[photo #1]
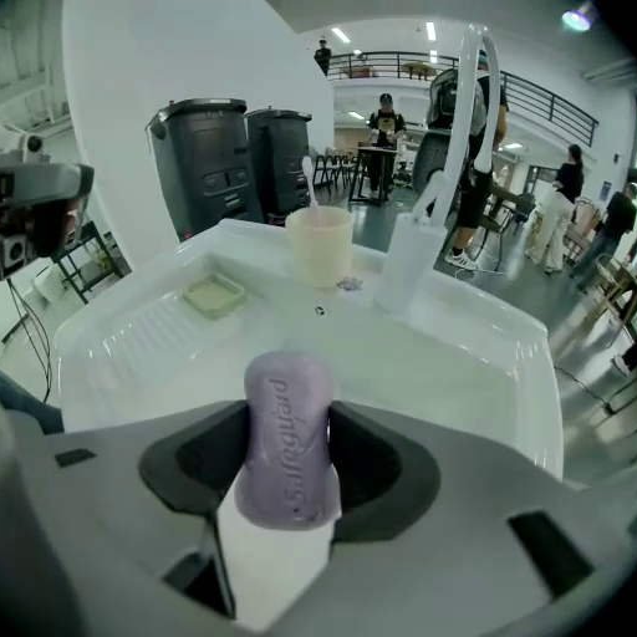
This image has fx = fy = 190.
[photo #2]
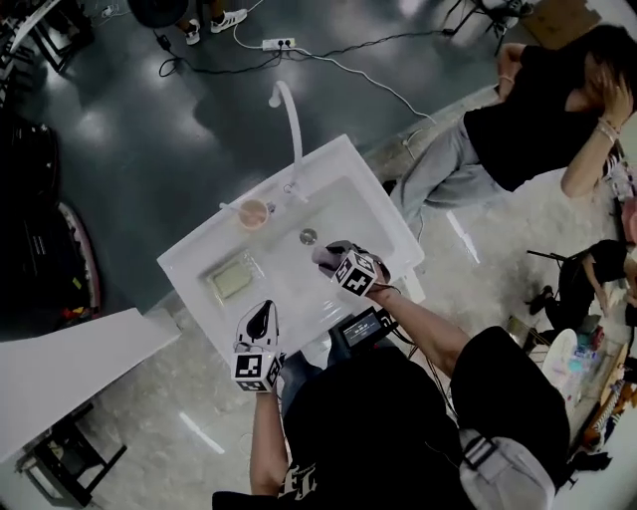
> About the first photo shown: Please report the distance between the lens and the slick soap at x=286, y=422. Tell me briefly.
The slick soap at x=286, y=422 has a depth from the camera of 8.1 centimetres.
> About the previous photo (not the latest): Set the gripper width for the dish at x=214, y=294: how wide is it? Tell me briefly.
A gripper closing on the dish at x=214, y=294 needs an opening of about 8.7 centimetres.
